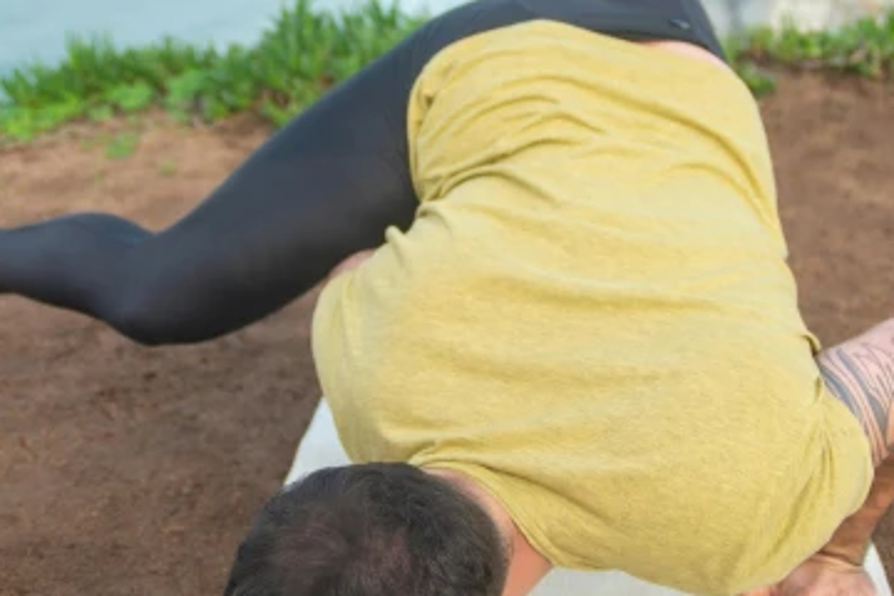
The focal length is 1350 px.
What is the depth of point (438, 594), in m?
0.850
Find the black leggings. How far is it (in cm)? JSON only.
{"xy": [363, 122], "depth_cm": 126.7}
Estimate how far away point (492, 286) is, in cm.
94.7
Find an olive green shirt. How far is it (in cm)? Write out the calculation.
Pixel: (597, 314)
Edge pixels: (443, 50), (756, 582)
Apparent size = √((756 − 443)² + (582 − 50)²) = 617 px
Physical size ≈ 42.9 cm
Distance from the camera = focal length × physical size / apparent size = 1350 × 42.9 / 617 = 93.9 cm
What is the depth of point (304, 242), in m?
1.237
